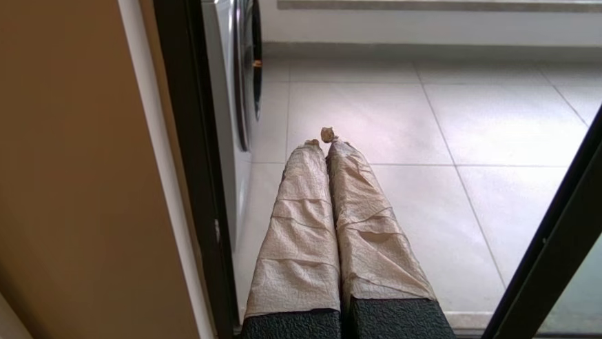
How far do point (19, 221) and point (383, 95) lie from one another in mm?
1406

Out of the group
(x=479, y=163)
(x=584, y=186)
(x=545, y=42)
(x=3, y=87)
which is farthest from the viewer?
(x=545, y=42)

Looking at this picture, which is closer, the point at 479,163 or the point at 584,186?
the point at 584,186

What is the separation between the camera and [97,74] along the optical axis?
0.469 m

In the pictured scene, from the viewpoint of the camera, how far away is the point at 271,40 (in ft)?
6.644

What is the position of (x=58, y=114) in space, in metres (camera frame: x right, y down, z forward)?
(-0.274, -0.063, 0.494)

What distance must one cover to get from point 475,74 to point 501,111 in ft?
0.809

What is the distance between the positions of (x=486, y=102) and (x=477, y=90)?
82 millimetres

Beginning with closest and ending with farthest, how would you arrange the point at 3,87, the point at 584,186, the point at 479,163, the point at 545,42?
the point at 3,87 → the point at 584,186 → the point at 479,163 → the point at 545,42

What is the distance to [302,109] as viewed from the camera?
1.693 m

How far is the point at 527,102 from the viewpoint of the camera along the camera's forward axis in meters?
1.719

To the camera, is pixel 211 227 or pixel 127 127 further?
pixel 211 227

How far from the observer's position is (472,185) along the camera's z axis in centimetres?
140.9

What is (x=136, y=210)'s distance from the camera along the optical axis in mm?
597

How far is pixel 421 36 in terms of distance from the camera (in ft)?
6.652

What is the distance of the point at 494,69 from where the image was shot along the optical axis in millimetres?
1875

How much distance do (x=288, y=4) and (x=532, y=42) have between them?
111.0 centimetres

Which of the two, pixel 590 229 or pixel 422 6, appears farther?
pixel 422 6

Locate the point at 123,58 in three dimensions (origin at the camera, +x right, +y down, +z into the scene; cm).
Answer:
(-18.6, -11.6, 46.1)

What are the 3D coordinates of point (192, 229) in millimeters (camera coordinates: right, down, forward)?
(-184, 102, 747)

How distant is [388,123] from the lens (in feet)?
5.338

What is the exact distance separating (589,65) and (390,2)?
870 millimetres

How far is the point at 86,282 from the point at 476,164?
122.7cm
